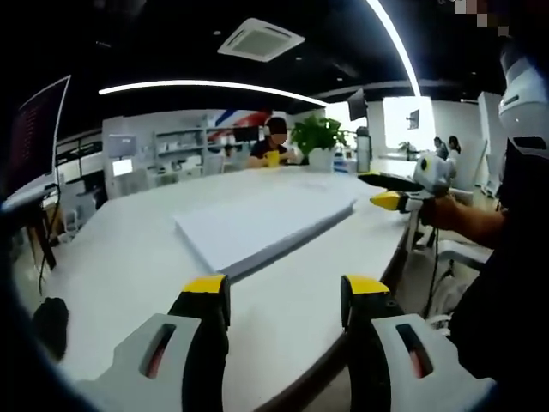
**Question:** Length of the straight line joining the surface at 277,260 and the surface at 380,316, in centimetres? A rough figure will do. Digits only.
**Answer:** 15

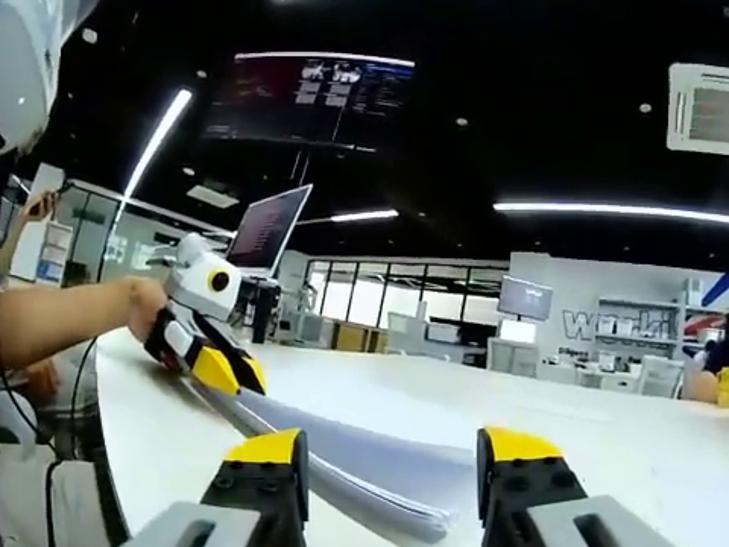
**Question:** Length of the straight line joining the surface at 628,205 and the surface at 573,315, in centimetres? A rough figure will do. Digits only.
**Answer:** 235

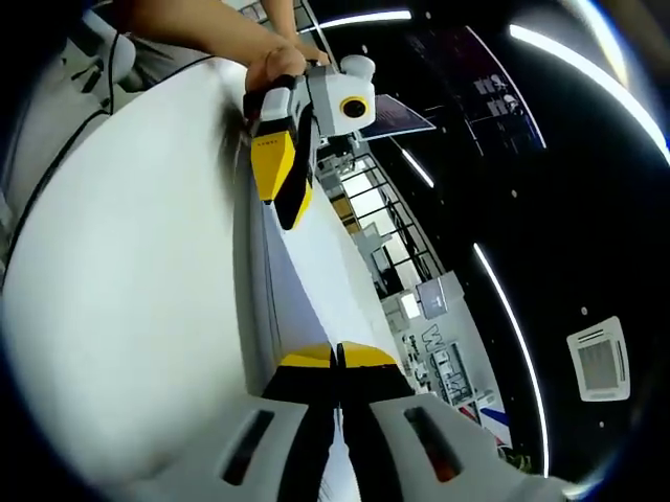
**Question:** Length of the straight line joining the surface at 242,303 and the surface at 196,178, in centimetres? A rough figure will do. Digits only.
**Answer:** 8

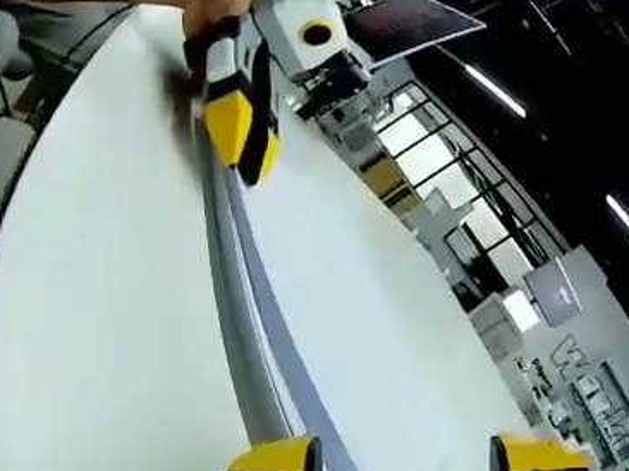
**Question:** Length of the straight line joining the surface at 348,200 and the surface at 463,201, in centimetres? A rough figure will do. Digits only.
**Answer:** 499

